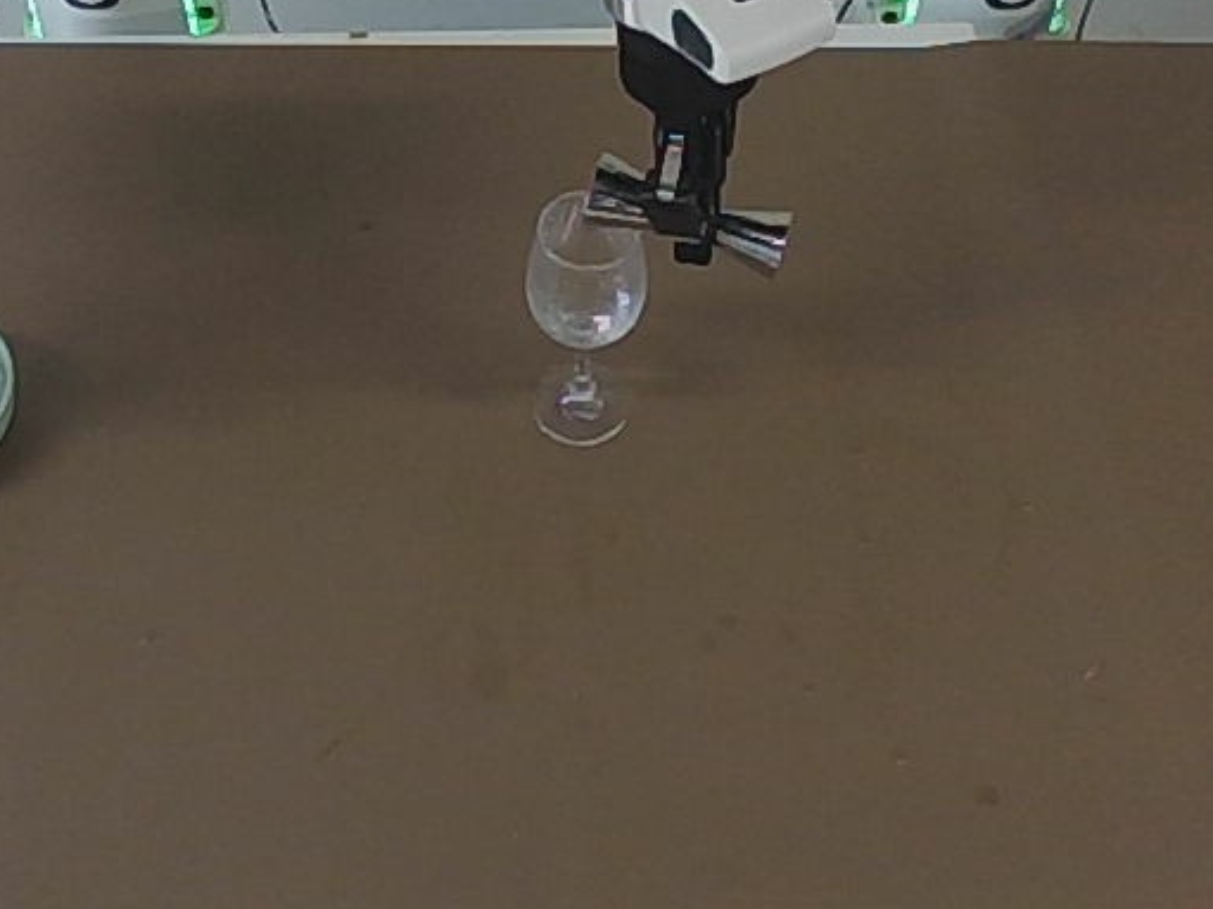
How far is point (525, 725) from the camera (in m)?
0.900
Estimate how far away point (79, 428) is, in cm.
101.8
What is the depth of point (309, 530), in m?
0.975
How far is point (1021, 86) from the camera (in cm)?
122.3
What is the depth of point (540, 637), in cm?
93.5
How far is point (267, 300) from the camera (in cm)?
108.5
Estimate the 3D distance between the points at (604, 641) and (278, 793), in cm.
22.1
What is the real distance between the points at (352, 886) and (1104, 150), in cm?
80.5
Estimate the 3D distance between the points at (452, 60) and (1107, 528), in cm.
64.0
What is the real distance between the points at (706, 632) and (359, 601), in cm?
22.5
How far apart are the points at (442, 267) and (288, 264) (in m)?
0.117
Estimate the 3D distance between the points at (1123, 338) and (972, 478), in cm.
17.5
